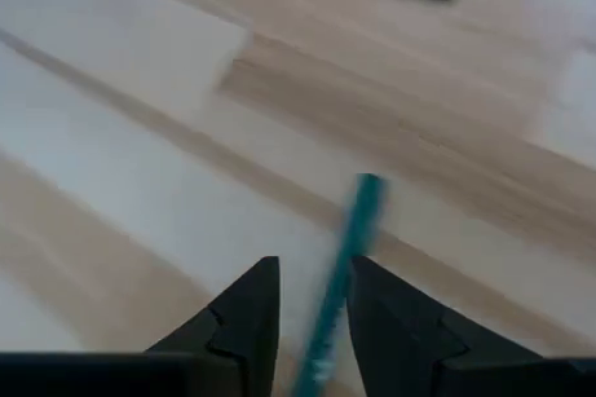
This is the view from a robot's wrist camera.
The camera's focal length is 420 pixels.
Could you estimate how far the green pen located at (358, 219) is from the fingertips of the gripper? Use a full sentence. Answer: From the end effector fingertips to the green pen located at (358, 219) it is 0.9 in.
